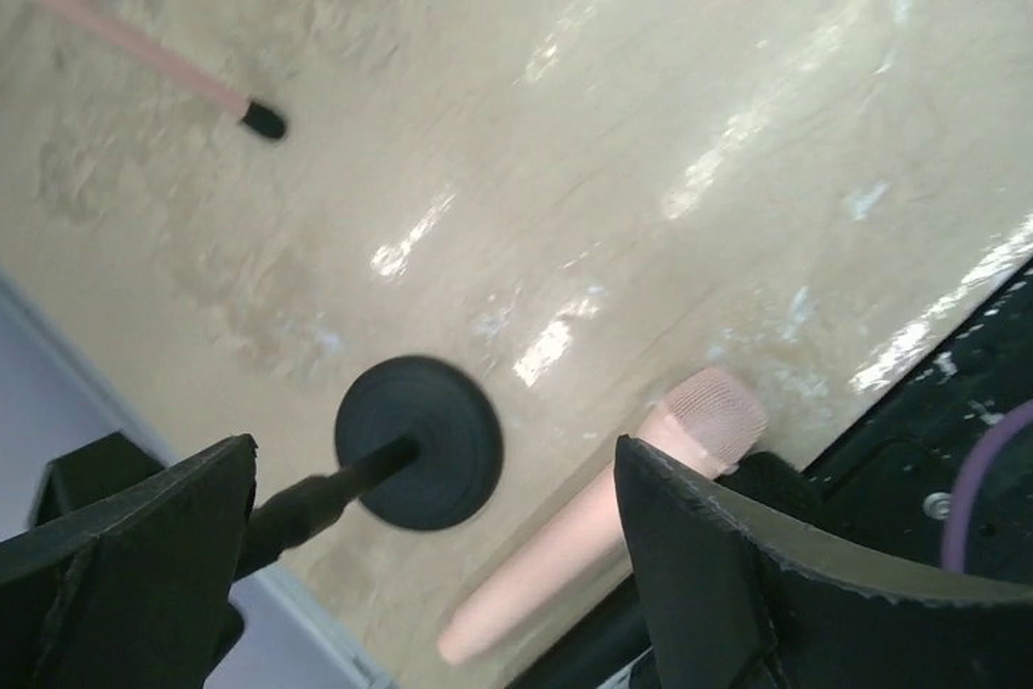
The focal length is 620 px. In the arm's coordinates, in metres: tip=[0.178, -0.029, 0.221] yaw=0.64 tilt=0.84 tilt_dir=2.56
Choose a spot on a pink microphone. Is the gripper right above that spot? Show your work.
Pink microphone: pixel (708, 422)
Going straight down, the gripper lands at: (583, 368)
Error right in the image ≈ 0.066 m
Error up in the image ≈ -0.020 m
Image right, in the arm's axes = (cos(yaw), sin(yaw)) = (cos(0.64), sin(0.64)) = (0.802, 0.597)
Image up, in the arm's axes = (-sin(yaw), cos(yaw)) = (-0.597, 0.802)
Move = error right · image right + error up · image up = 0.066 · (0.802, 0.597) + (-0.020) · (-0.597, 0.802) = (0.065, 0.023) m
New position = tip + move = (0.178, -0.029) + (0.065, 0.023) = (0.243, -0.006) m
Length of the move = √(0.065² + 0.023²) = 0.069 m
Lined up (within 0.02 m)? 0.069 ≥ 0.02, so no
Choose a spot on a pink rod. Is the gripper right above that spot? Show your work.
Pink rod: pixel (180, 71)
Going straight down, the gripper lands at: (583, 368)
Error right in the image ≈ -0.222 m
Error up in the image ≈ 0.168 m
Image right, in the arm's axes = (cos(yaw), sin(yaw)) = (cos(0.64), sin(0.64)) = (0.802, 0.597)
Image up, in the arm's axes = (-sin(yaw), cos(yaw)) = (-0.597, 0.802)
Move = error right · image right + error up · image up = -0.222 · (0.802, 0.597) + 0.168 · (-0.597, 0.802) = (-0.278, 0.002) m
New position = tip + move = (0.178, -0.029) + (-0.278, 0.002) = (-0.100, -0.027) m
Length of the move = √((-0.278)² + 0.002²) = 0.278 m
Lined up (within 0.02 m)? 0.278 ≥ 0.02, so no
